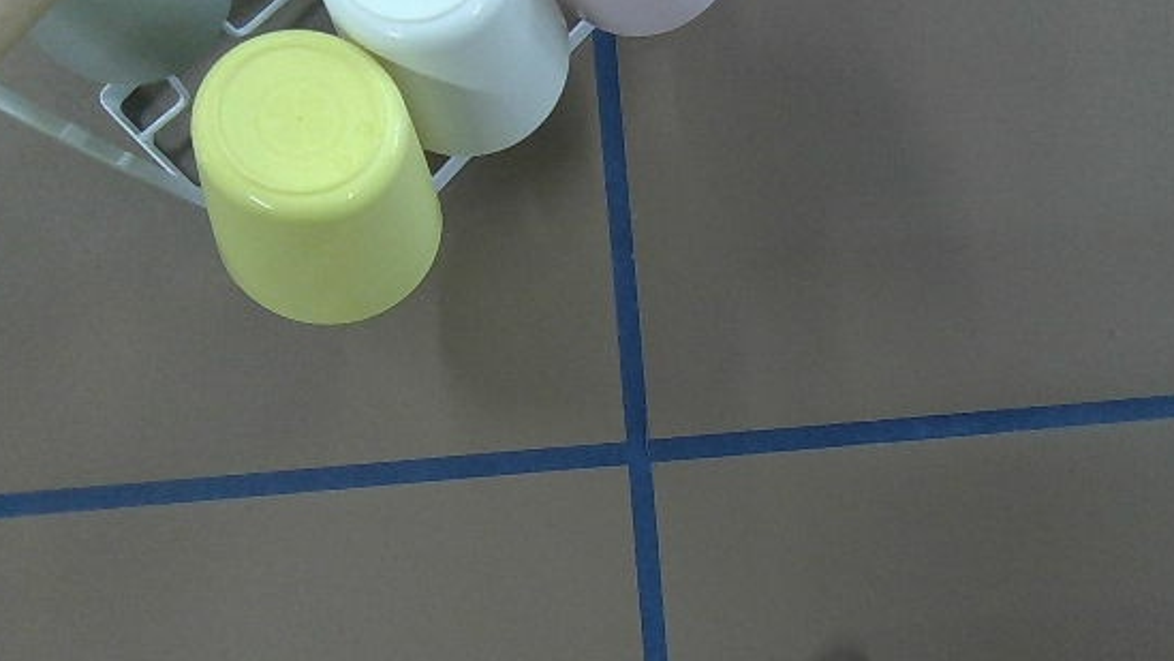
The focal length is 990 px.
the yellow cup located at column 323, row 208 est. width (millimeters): 61
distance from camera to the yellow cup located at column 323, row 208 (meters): 0.274
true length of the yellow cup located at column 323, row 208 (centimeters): 9.4
